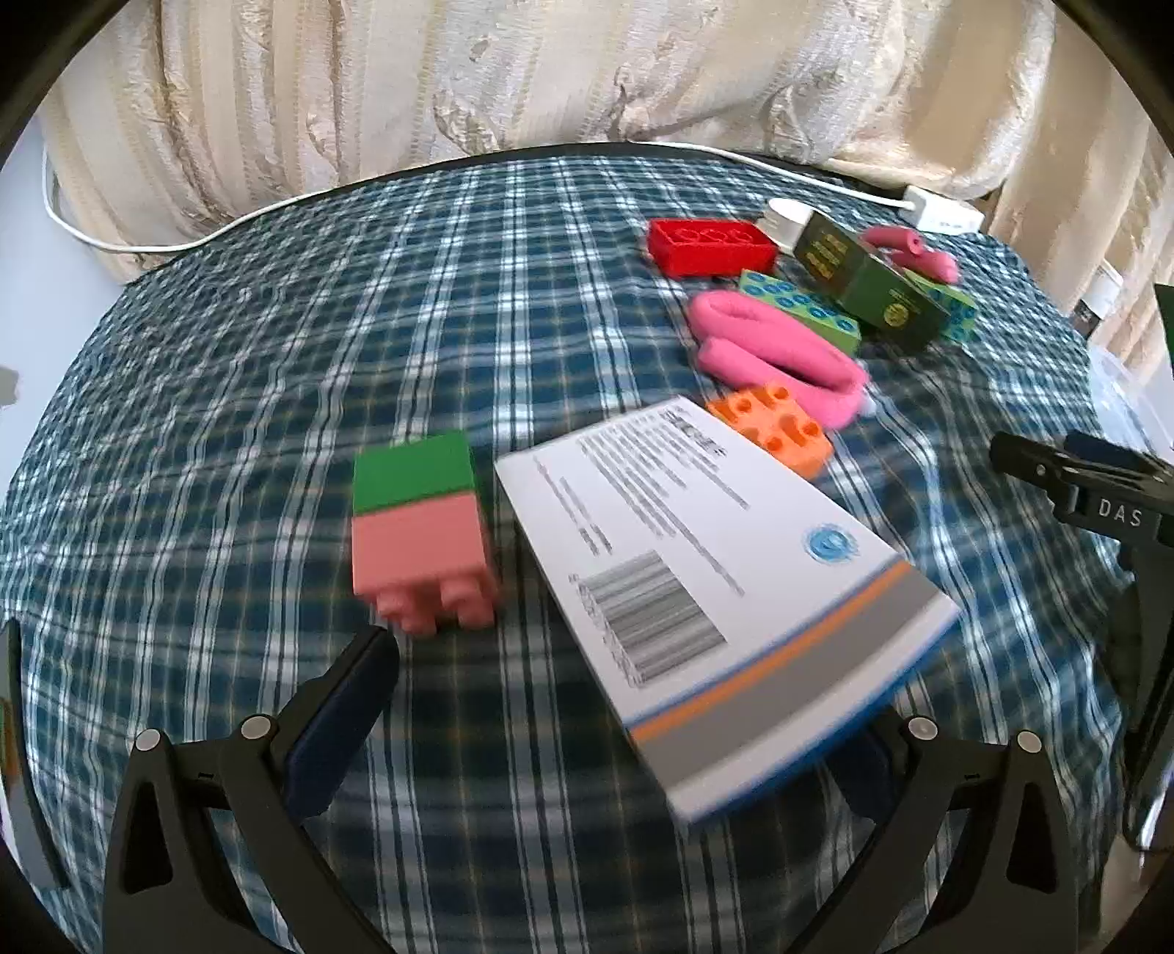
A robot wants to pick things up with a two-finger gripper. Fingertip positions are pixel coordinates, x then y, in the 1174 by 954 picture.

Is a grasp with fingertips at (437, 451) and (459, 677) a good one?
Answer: Yes

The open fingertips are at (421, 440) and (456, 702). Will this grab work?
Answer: Yes

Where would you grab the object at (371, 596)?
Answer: [[350, 569], [534, 531]]

